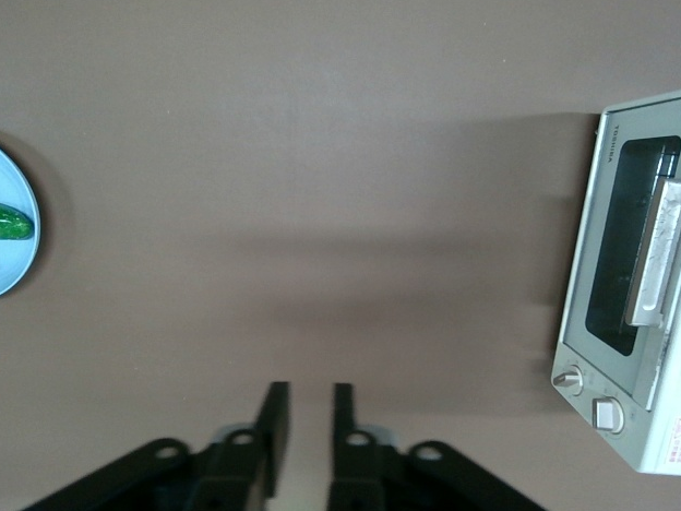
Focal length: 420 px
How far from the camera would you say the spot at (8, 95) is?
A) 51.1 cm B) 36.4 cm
A
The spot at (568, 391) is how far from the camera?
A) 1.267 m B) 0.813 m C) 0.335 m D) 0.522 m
D
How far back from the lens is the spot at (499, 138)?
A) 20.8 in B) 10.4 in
A
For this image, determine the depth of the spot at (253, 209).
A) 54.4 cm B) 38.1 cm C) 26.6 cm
A
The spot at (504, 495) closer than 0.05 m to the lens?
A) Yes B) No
B
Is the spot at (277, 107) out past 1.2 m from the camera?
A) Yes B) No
B
